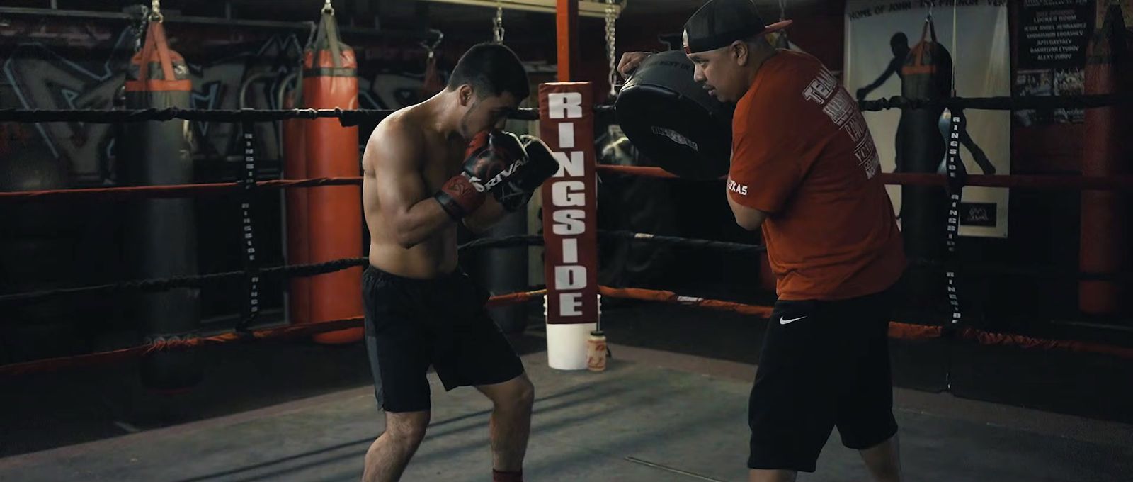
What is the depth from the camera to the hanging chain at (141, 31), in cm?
406.6
